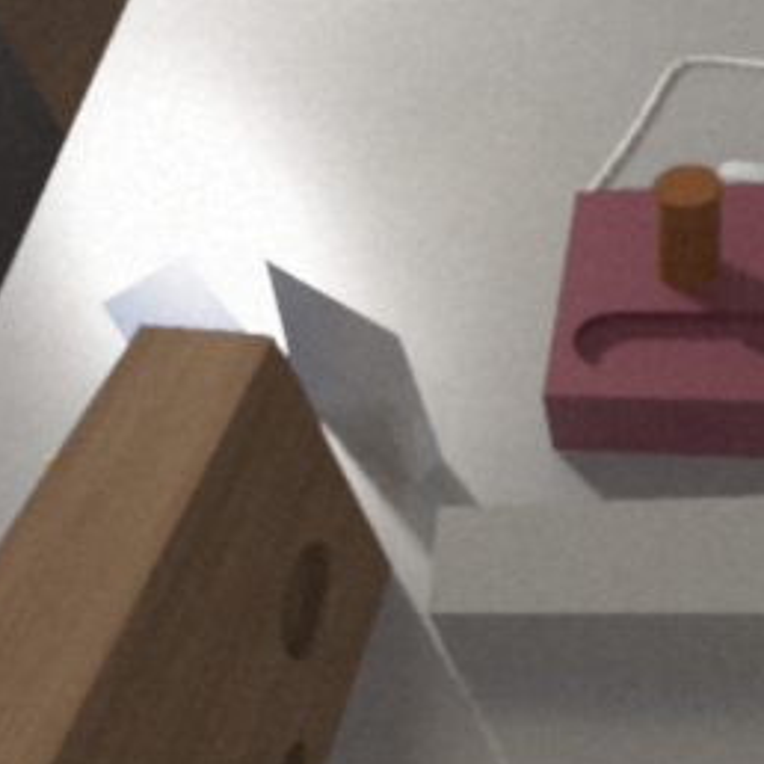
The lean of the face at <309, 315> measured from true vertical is 11 deg.
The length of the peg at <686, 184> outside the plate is 5 centimetres.
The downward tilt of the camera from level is 46 deg.
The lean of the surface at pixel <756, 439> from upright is 0 deg.
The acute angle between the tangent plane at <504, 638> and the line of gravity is 0 deg.
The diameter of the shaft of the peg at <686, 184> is 3 centimetres.
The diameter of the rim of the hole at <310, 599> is 4 centimetres.
